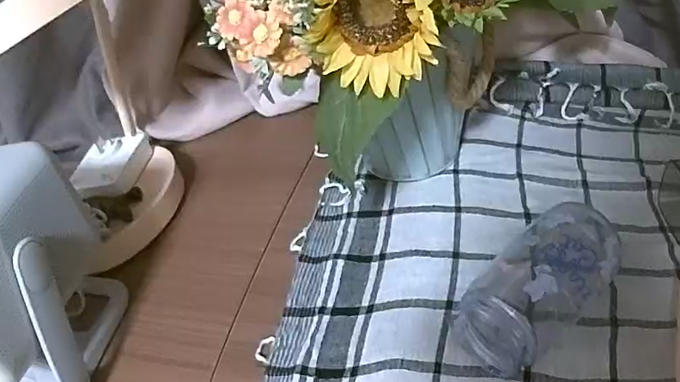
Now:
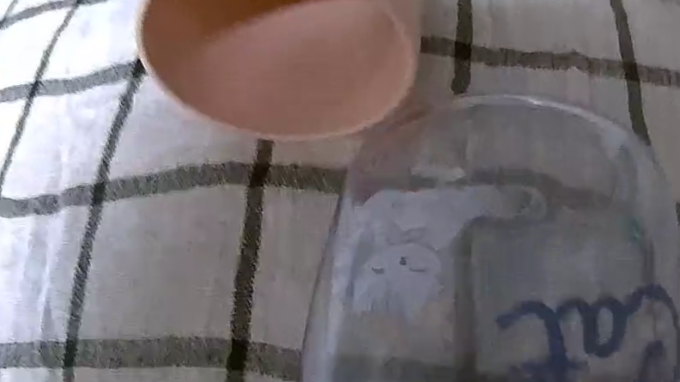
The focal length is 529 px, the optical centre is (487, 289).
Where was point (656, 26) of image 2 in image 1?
out of view
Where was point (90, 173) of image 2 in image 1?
out of view
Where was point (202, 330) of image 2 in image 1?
out of view
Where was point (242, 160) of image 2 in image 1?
out of view
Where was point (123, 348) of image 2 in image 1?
out of view
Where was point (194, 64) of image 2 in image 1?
out of view
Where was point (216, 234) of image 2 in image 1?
out of view
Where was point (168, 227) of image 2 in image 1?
out of view
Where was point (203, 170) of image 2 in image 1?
out of view
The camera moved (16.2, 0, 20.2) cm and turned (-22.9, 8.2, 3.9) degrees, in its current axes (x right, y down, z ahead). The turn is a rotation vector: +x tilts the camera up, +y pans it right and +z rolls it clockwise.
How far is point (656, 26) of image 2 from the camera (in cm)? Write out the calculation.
Same point in image 1: out of view, so can't triangulate
Depth by eye ≈ 17.3 cm
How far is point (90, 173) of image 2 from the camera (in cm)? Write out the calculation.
Same point in image 1: out of view, so can't triangulate
Depth by eye ≈ 13.9 cm
